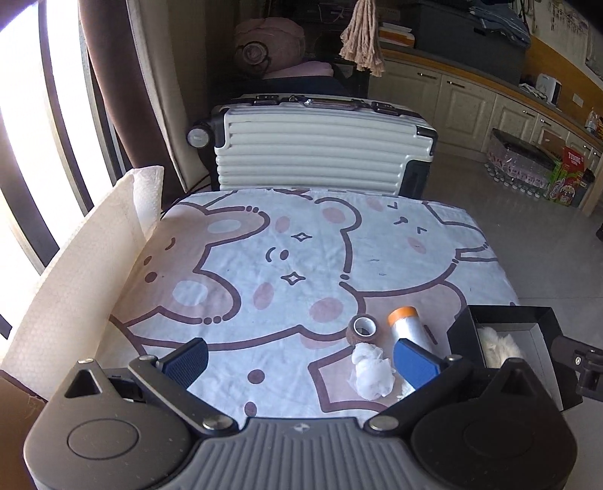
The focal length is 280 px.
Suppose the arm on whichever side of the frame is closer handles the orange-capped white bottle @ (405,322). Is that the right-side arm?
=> Yes.
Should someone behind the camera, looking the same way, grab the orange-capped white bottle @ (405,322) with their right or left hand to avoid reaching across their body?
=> Right.
